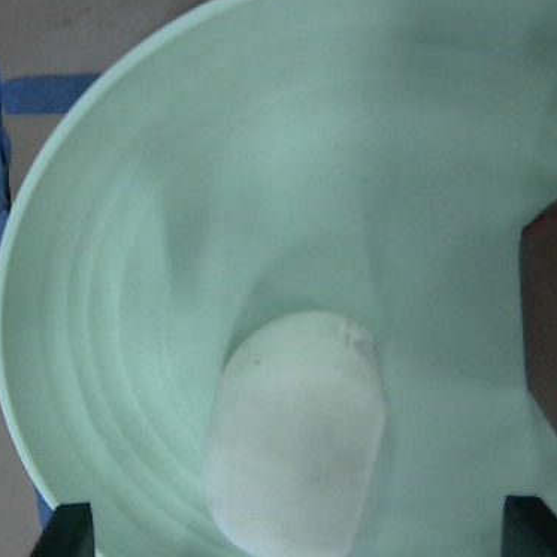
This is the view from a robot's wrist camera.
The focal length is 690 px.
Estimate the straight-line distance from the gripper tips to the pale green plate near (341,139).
About 94 mm from the pale green plate near (341,139).

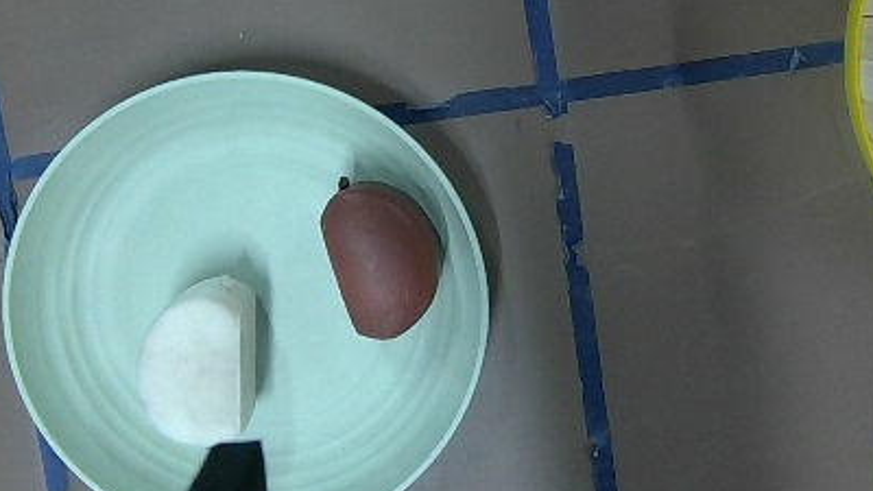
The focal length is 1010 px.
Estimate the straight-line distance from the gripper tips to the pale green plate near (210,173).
About 310 mm from the pale green plate near (210,173).

